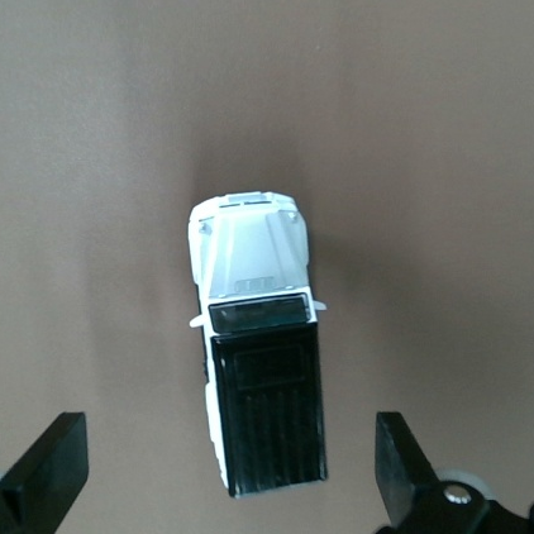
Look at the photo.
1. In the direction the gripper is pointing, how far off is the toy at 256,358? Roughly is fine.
3 cm
